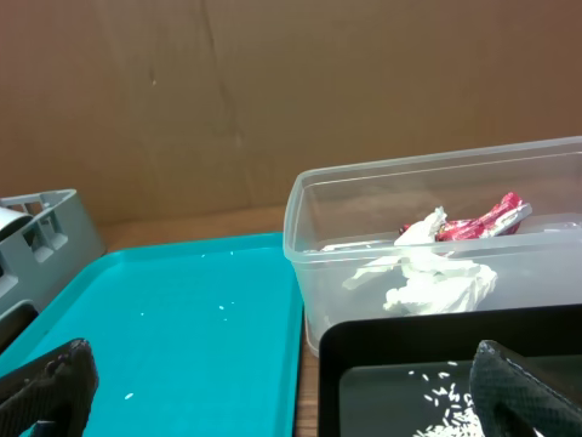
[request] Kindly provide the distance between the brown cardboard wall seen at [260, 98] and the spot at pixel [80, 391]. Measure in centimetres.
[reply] about 53.0 centimetres
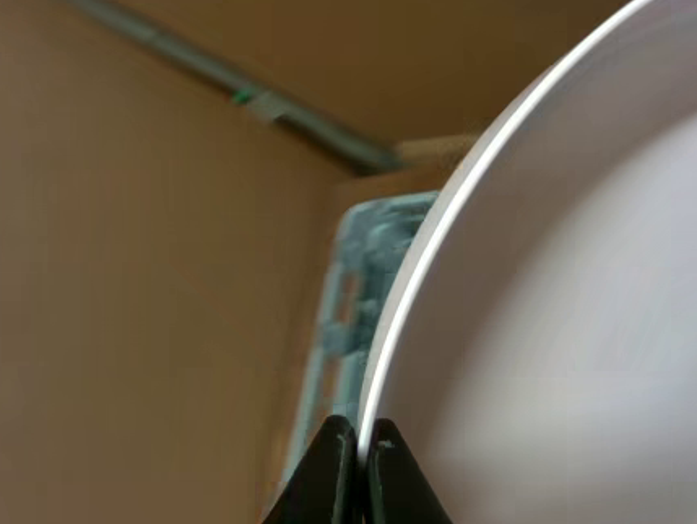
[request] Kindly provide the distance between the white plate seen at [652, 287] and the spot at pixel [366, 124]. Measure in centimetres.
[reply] about 63.5 centimetres
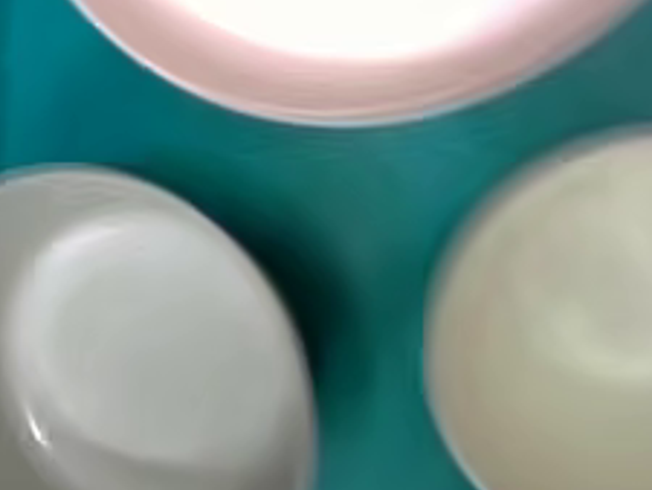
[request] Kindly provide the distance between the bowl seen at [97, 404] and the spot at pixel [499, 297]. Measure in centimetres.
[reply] about 14.6 centimetres
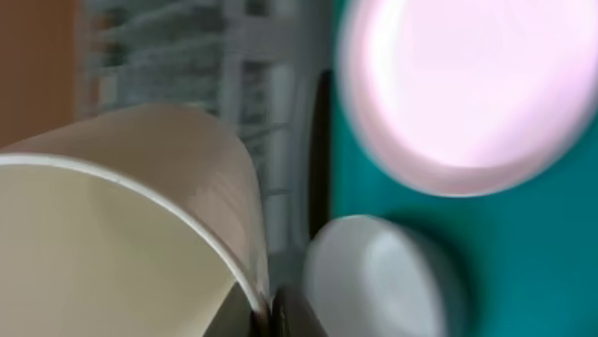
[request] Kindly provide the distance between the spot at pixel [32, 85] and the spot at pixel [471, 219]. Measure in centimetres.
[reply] about 80.9 centimetres
